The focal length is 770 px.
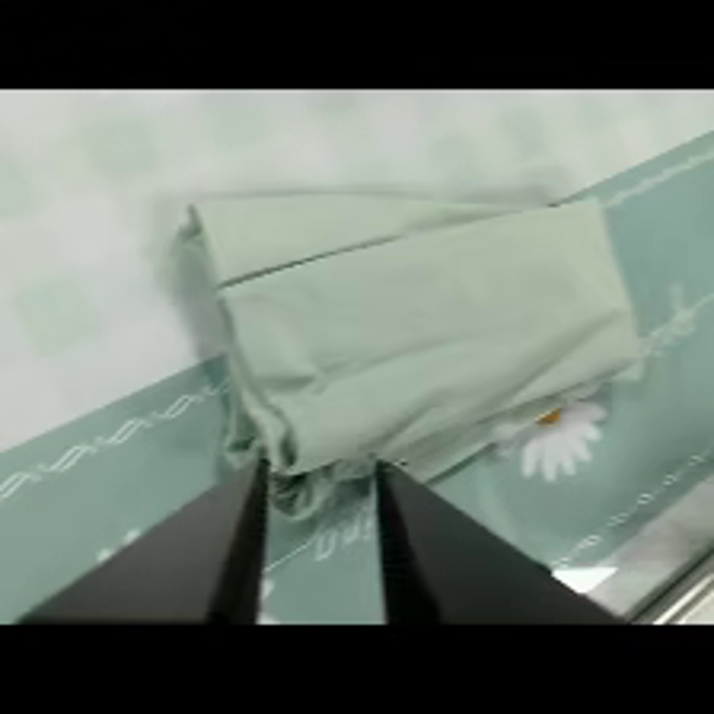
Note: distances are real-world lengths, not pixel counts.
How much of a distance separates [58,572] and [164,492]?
6.9 centimetres

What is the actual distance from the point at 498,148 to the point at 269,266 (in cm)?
21.8

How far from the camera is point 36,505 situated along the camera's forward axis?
0.41 meters

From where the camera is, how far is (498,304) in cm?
56.2

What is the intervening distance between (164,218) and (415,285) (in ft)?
0.58

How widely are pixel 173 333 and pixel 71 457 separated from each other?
92 millimetres

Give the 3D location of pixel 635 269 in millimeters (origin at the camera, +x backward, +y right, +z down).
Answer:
(-634, 251, -83)

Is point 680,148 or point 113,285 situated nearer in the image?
point 113,285

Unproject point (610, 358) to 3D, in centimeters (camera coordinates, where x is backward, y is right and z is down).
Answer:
(-58.2, 21.1, -0.8)

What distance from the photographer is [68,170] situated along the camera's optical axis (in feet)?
1.44

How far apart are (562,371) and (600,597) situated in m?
0.17

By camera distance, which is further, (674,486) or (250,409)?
(674,486)

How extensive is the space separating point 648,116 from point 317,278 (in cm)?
36.3

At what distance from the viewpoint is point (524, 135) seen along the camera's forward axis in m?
0.59

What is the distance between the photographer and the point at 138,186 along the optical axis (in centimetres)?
45.4

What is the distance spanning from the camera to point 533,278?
0.57 m

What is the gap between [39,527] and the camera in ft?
1.34

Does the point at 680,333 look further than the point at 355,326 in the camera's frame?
Yes

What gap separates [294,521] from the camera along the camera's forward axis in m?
0.47

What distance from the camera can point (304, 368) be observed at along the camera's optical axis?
488 mm

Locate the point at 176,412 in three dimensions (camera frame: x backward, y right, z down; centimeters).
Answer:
(-44.9, -9.1, 2.5)
